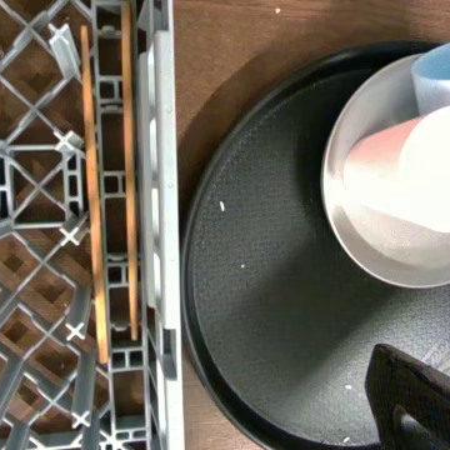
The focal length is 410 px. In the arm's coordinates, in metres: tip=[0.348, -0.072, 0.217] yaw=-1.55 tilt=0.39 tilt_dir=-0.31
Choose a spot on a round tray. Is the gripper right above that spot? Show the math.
Round tray: at (290, 314)
Going straight down, the gripper lands at: (132, 246)
Gap right in the picture ≈ 0.134 m
Gap up in the picture ≈ -0.062 m
Picture right, in the arm's axes = (cos(yaw), sin(yaw)) = (cos(-1.55), sin(-1.55)) = (0.021, -1.000)
Picture up, in the arm's axes = (-sin(yaw), cos(yaw)) = (1.000, 0.021)
Move = gap right · picture right + gap up · picture up = 0.134 · (0.021, -1.000) + (-0.062) · (1.000, 0.021) = (-0.059, -0.135) m
Target = tip + move = (0.348, -0.072) + (-0.059, -0.135) = (0.289, -0.207) m
Distance to move = √((-0.059)² + (-0.135)²) = 0.147 m
Lined up (within 0.02 m)? 0.147 ≥ 0.02, so no
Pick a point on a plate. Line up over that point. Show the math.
Plate: at (415, 256)
Going straight down, the gripper lands at: (132, 246)
Gap right in the picture ≈ 0.244 m
Gap up in the picture ≈ -0.014 m
Picture right, in the arm's axes = (cos(yaw), sin(yaw)) = (cos(-1.55), sin(-1.55)) = (0.021, -1.000)
Picture up, in the arm's axes = (-sin(yaw), cos(yaw)) = (1.000, 0.021)
Move = gap right · picture right + gap up · picture up = 0.244 · (0.021, -1.000) + (-0.014) · (1.000, 0.021) = (-0.009, -0.244) m
Target = tip + move = (0.348, -0.072) + (-0.009, -0.244) = (0.339, -0.316) m
Distance to move = √((-0.009)² + (-0.244)²) = 0.244 m
Lined up to begin with (within 0.02 m)? 0.244 ≥ 0.02, so no
